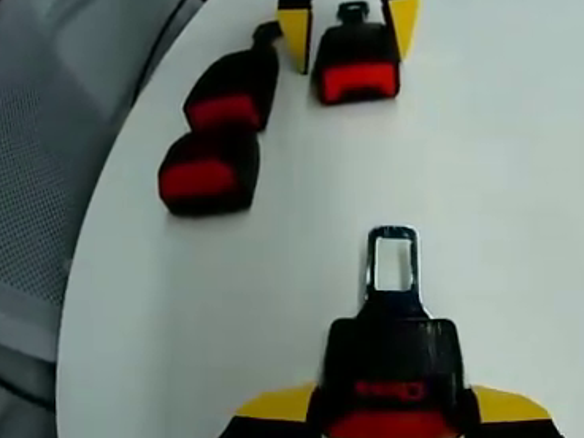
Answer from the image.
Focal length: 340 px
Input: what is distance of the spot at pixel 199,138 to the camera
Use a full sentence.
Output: Measured from the camera, the spot at pixel 199,138 is 17.5 centimeters away.
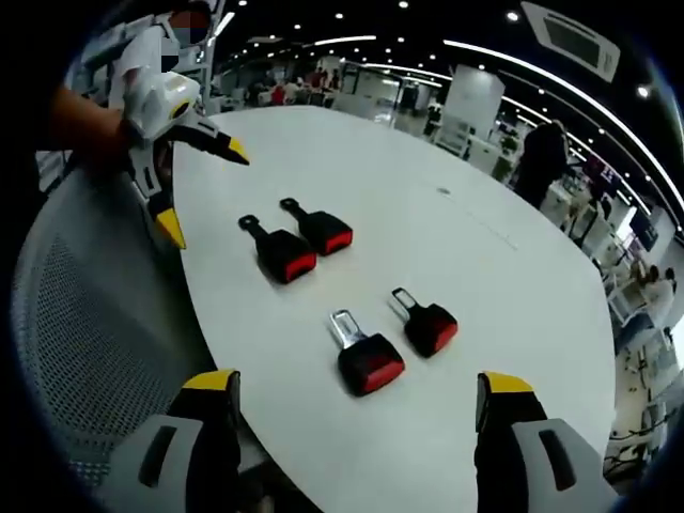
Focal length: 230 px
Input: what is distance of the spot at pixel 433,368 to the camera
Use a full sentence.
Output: Measured from the camera, the spot at pixel 433,368 is 21.7 centimeters away.
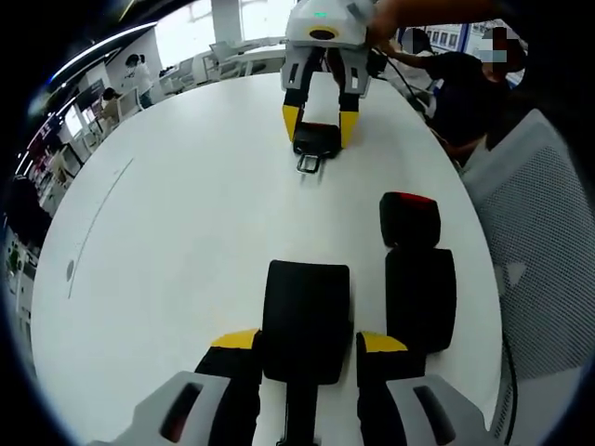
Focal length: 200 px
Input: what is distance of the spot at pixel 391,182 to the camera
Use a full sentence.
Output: Measured from the camera, the spot at pixel 391,182 is 20.2 centimeters away.
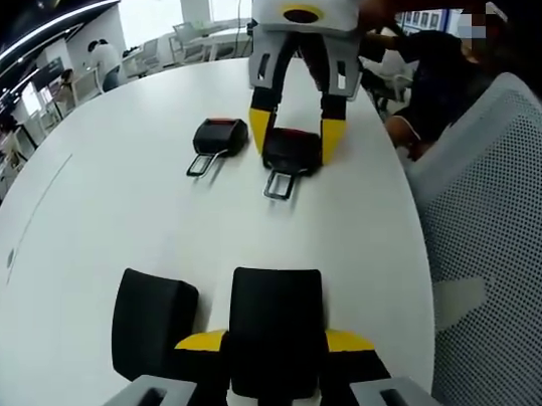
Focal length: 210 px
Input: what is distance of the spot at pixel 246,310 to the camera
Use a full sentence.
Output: Measured from the camera, the spot at pixel 246,310 is 9.9 centimeters away.
